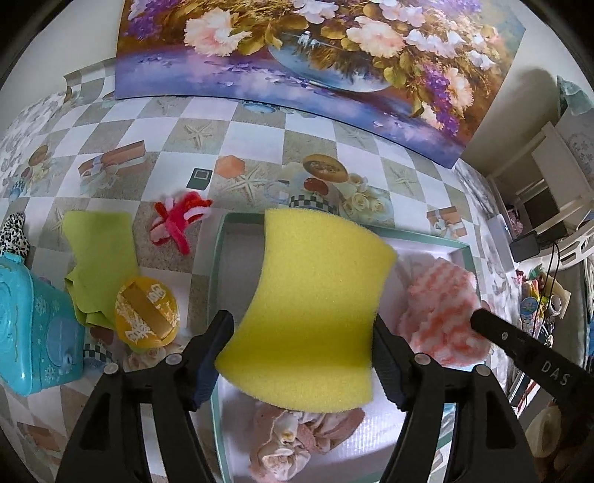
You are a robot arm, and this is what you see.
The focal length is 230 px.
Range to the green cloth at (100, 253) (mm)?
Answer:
Roughly 137 mm
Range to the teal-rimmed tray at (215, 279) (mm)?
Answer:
Roughly 152 mm
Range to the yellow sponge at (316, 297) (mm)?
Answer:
Roughly 100 mm
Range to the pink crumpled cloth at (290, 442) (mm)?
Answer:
Roughly 111 mm
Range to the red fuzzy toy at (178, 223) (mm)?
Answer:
Roughly 156 mm
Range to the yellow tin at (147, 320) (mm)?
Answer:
Roughly 126 mm
